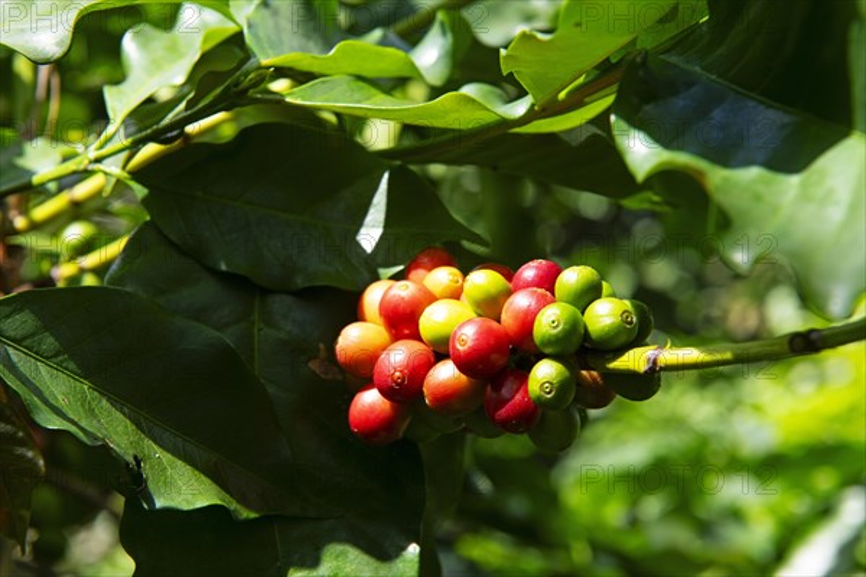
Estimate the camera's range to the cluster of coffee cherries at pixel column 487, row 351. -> Estimated at 377 millimetres.
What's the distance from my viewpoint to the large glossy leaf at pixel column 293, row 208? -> I'd say 440 millimetres.
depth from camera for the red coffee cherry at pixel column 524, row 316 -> Close to 379 millimetres.
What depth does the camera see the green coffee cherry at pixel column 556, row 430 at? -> Maybe 389 millimetres.
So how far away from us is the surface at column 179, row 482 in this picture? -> About 397 millimetres.
